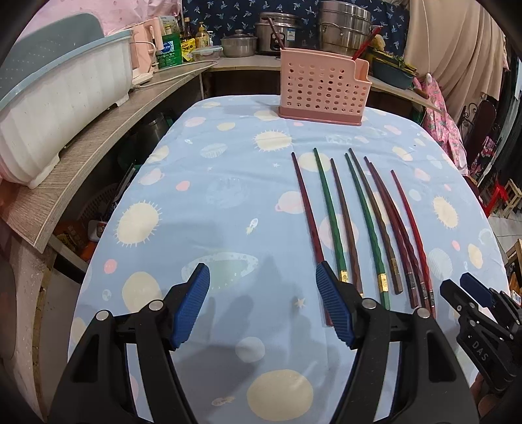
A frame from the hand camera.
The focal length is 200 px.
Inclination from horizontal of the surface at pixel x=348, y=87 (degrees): 87 degrees
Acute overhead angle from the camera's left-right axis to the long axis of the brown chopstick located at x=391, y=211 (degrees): 88 degrees
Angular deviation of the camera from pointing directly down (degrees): 38 degrees
